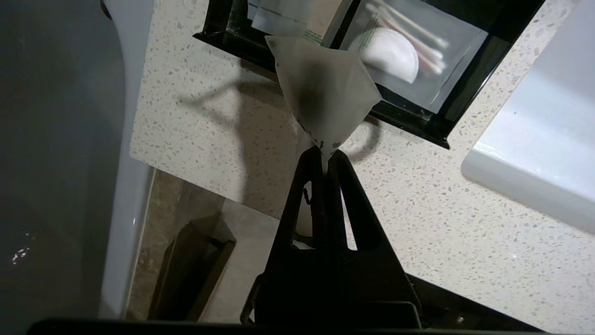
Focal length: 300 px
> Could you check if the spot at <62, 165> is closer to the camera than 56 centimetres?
No.
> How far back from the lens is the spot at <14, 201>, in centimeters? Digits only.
110
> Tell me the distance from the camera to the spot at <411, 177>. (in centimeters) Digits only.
30
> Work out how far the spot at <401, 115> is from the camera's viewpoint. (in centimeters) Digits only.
26
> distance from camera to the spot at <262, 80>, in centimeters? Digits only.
28
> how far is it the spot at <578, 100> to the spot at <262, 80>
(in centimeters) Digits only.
29
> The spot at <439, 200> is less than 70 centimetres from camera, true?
Yes.
